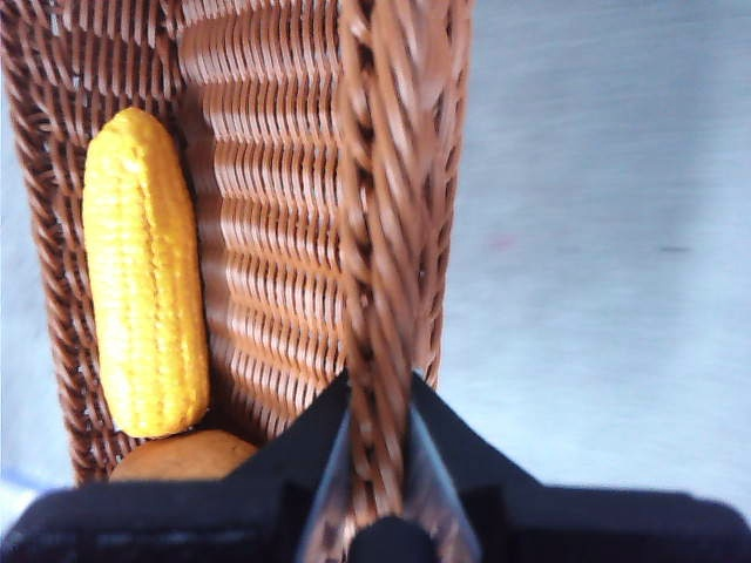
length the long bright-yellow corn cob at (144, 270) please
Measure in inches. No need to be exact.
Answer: 5in
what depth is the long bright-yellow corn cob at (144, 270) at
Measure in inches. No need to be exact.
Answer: 8in
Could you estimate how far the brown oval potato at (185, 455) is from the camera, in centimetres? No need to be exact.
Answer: 21cm
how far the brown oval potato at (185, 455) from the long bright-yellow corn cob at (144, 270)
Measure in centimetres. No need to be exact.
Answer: 8cm
